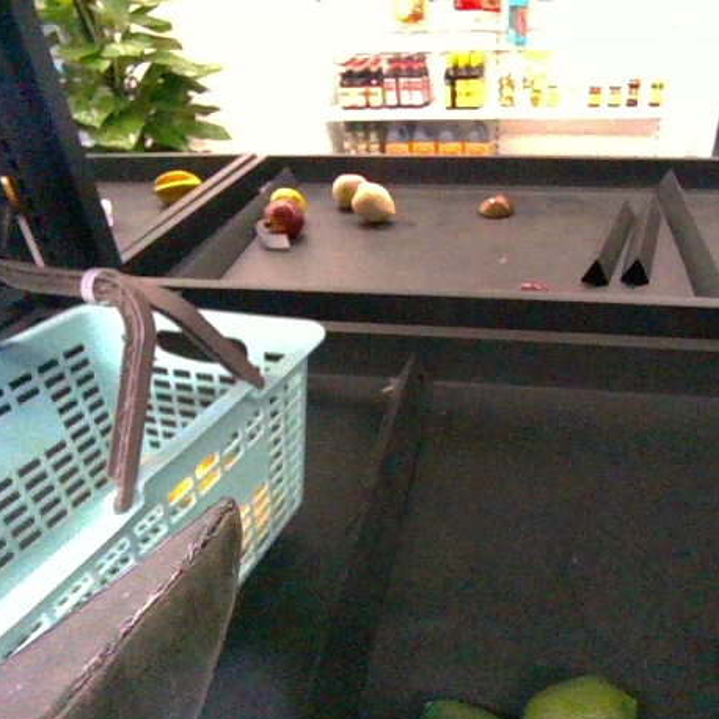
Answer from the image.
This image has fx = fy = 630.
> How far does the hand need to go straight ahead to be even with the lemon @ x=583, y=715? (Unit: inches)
7.0 inches
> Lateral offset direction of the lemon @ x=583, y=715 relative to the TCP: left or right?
right
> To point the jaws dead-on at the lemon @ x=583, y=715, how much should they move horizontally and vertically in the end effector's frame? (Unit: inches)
right: 3.3 inches / down: 13.2 inches
